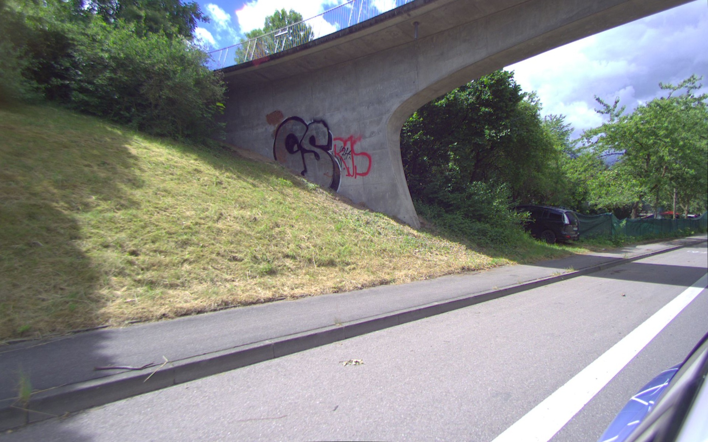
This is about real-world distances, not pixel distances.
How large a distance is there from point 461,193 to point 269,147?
371 inches

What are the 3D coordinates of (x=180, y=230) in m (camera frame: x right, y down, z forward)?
(-3.17, 0.24, 6.88)

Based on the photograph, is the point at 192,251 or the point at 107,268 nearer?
the point at 107,268

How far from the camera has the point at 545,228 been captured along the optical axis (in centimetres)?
1702

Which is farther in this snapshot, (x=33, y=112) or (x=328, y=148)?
(x=328, y=148)

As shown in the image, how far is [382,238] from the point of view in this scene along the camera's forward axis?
1089 centimetres

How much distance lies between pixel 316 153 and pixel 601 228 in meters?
14.5

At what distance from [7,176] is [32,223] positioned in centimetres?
158

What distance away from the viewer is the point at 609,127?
854 inches

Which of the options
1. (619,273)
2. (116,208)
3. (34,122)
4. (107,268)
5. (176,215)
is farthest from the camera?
(619,273)

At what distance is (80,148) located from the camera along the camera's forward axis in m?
8.48

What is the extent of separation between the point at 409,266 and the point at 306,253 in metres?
2.58

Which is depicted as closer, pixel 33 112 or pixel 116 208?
pixel 116 208

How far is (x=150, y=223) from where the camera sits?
6662 mm

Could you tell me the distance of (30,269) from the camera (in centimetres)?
480

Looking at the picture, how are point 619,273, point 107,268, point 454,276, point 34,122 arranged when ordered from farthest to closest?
point 619,273
point 34,122
point 454,276
point 107,268

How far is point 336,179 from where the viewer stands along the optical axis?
1590 centimetres

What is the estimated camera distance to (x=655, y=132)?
20.9 m

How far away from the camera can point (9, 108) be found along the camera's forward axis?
978 cm

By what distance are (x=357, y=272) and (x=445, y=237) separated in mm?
5781

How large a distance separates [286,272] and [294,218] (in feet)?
10.00

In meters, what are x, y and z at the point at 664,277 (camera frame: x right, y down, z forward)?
(8.08, 1.49, 9.38)

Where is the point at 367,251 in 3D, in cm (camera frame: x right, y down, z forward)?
(45, 84, 908)
